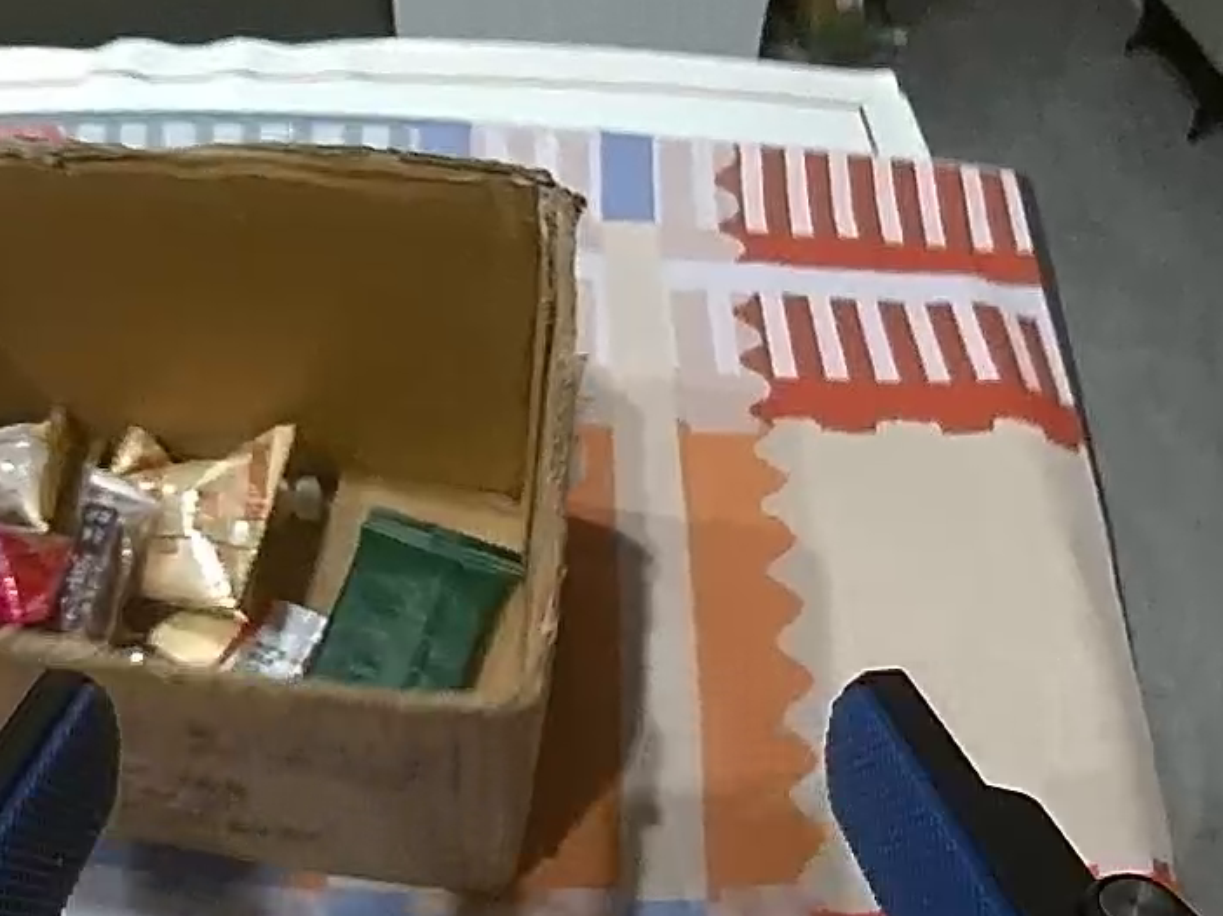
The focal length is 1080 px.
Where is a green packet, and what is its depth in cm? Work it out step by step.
Location: (422, 592)
Endpoints: (341, 588), (483, 640)
Span in pixels = sqrt((483 - 341)^2 + (640 - 588)^2) = 151 px
Physical span: about 4.9 cm
Distance from the camera = focal length * physical span / span in pixels = 1080 * 4.9 / 151 = 35.0 cm
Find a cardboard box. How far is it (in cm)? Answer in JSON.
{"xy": [373, 302], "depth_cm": 31.1}
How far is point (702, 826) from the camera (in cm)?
30.7
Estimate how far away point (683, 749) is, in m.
0.325
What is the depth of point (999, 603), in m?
0.357
